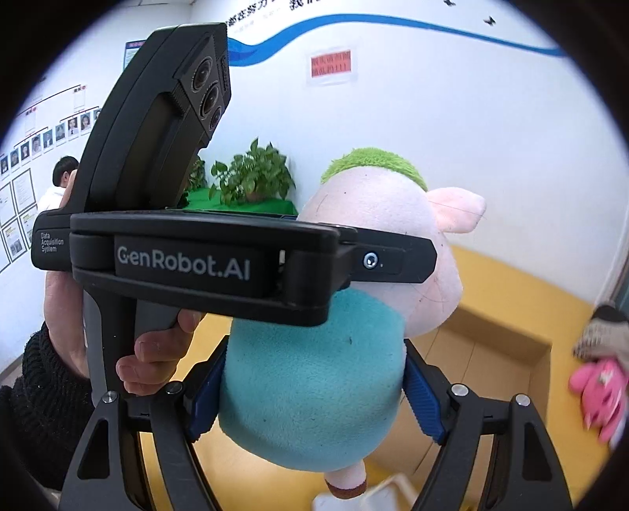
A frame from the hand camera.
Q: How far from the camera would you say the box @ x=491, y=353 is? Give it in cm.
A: Approximately 40 cm.
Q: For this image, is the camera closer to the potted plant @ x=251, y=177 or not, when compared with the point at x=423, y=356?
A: No.
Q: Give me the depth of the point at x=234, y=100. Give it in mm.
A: 1289 mm.
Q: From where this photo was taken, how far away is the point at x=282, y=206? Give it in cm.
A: The point at x=282, y=206 sits about 133 cm away.
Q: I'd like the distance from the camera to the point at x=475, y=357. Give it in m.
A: 0.40 m.
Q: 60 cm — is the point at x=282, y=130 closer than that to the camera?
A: No.
